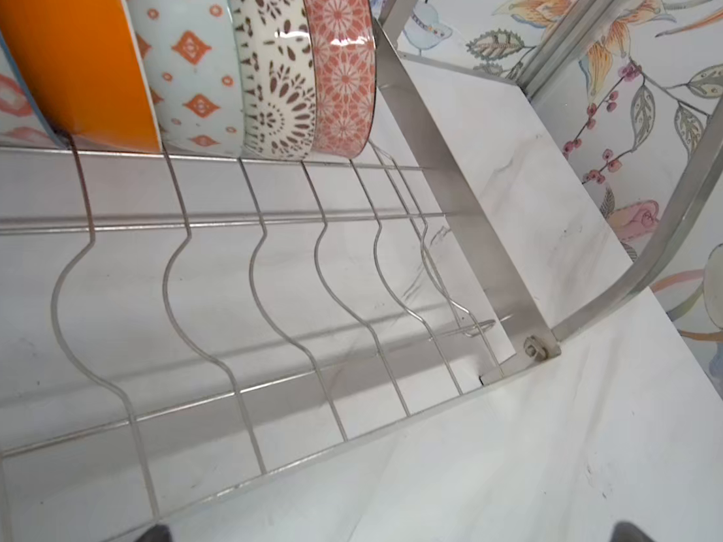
- How much distance separates the camera from the point at (470, 517) (mm)? A rough figure will do. Format: JSON
- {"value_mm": 245}
- How far away from the viewer does the bowls at (66, 34) sit (mm)? A rough figure will do. Format: JSON
- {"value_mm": 165}
- Give me the direct distance from the bowls at (66, 34) to the point at (596, 64). [mm] A rough figure will do. Format: JSON
- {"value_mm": 646}
- Is it the case that the point at (722, 454) lies farther from the camera than the point at (295, 55)? Format: JSON
- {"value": true}
- The point at (722, 454) to the point at (470, 517), how far (mm)? A rough figure will do. Format: JSON
- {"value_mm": 326}
- Taking the point at (52, 351) as the closer one, how much farther is the point at (596, 64) (mm)? A rough figure will do. Format: JSON
- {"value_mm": 406}
- Find the real distance, not the image one, between the point at (295, 55) and the point at (228, 37). [mm] A rough figure will do. Format: JSON
- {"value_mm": 32}
